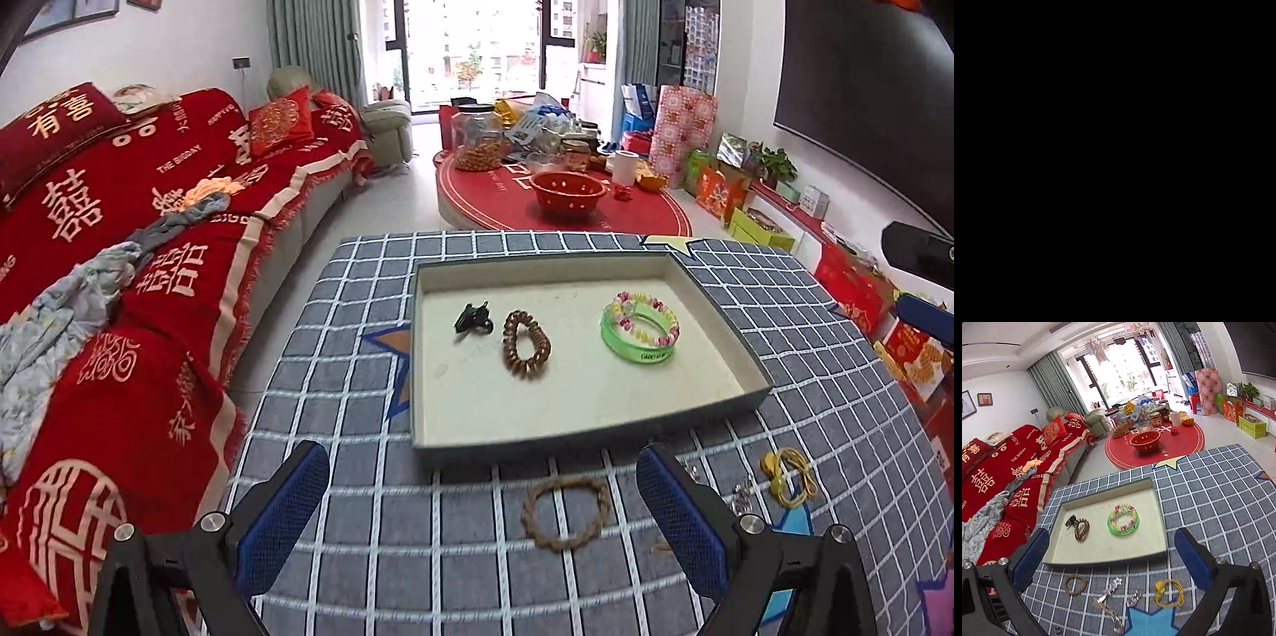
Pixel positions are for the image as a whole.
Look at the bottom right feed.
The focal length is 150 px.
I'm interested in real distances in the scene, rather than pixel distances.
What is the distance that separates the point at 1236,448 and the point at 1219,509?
274 mm

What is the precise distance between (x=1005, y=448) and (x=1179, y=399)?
12.950ft

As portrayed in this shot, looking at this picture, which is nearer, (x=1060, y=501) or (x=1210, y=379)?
(x=1060, y=501)

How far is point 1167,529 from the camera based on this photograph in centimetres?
28.4

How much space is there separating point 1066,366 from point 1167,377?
9.280 ft

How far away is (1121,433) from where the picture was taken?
113.3 cm

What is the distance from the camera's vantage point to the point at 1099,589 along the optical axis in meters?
0.226

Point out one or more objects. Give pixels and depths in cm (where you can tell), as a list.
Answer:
- brown bead bracelet (1081, 529)
- tan bead bracelet (1075, 585)
- black clip (1070, 520): 38.4 cm
- yellow cord (1168, 592)
- shallow grey tray (1160, 515)

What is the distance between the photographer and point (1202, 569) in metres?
0.060

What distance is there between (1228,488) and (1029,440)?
225.0 centimetres

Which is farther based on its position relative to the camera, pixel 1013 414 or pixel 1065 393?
pixel 1065 393

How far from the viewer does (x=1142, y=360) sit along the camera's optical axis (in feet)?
10.938

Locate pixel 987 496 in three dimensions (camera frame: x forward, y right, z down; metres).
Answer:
(0.988, -1.243, 0.146)

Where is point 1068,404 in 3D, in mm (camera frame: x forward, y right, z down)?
(2945, -1122, -1700)

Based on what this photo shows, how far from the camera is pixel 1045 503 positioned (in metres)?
1.061

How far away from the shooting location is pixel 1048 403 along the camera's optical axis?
2884mm

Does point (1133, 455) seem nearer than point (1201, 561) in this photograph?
No

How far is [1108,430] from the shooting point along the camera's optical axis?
8.322 feet
